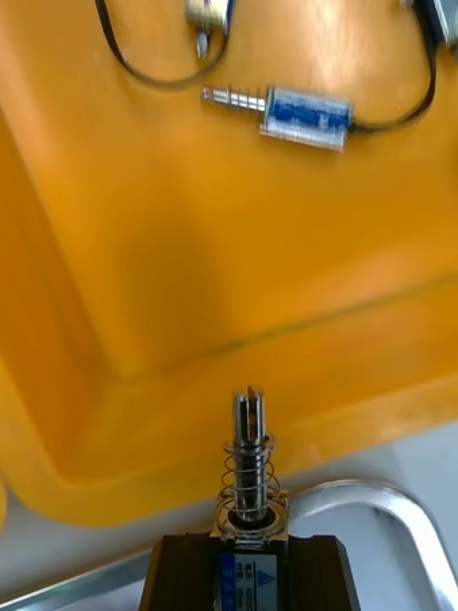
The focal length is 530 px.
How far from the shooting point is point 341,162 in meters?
0.198

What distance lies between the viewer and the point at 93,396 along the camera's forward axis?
0.663ft

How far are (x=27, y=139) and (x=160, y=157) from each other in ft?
0.159

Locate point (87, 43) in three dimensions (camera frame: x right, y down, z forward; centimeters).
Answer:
(-5.0, -9.2, 18.7)

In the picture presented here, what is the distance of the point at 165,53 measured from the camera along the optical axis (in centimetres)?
18.8

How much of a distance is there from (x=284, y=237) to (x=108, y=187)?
2.72 inches

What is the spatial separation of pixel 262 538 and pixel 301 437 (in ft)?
0.207

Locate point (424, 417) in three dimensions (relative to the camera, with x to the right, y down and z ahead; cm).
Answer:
(5.8, 3.3, 15.5)

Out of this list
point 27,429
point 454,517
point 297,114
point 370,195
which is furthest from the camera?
point 454,517

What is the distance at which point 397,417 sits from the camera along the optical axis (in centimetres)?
15.5

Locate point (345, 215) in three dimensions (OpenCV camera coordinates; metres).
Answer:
(0.045, -0.035, 0.203)

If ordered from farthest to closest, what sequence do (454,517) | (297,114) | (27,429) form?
(454,517) > (297,114) > (27,429)

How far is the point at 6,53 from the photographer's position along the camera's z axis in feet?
0.615

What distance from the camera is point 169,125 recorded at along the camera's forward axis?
194mm

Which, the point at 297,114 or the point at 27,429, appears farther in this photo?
the point at 297,114

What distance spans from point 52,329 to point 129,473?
5.9cm

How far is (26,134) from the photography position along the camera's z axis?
19.5cm

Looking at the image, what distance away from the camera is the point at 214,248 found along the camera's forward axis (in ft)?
0.679

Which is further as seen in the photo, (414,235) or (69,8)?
(414,235)

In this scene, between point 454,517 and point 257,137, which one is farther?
point 454,517

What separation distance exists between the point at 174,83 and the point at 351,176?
0.073 meters

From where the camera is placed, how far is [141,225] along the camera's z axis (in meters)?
0.205

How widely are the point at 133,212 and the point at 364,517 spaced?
0.548 ft
